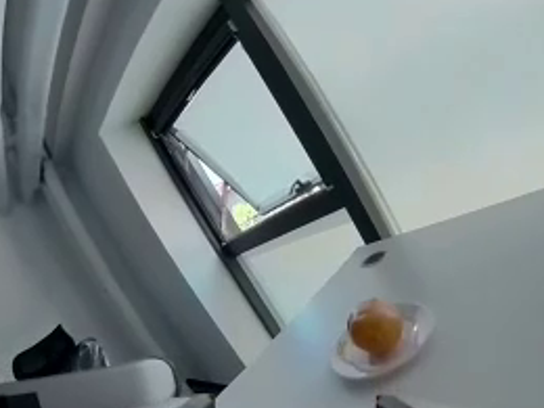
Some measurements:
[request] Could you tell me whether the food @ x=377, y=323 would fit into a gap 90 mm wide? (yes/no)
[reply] yes
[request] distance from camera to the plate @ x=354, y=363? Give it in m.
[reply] It's 0.399 m away.
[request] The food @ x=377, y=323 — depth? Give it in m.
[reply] About 0.367 m.
